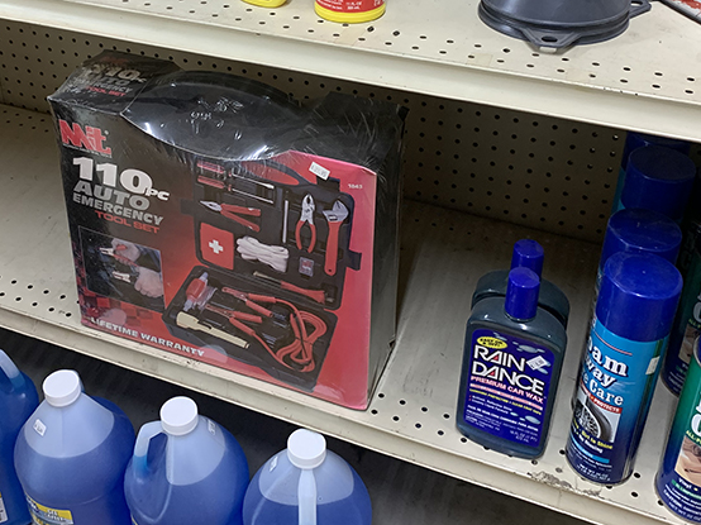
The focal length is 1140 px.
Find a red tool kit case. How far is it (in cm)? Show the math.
Pixel: (234, 222)
Opposite edges: (49, 98), (394, 330)
Apparent span = √((394 − 49)² + (330 − 98)²) = 416 px
True span ≈ 47.2 cm
Depth = focal length × true span ÷ apparent span = 1140 × 47.2 ÷ 416 = 129.3 cm
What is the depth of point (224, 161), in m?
1.241
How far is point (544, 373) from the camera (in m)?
1.187
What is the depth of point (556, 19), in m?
1.099
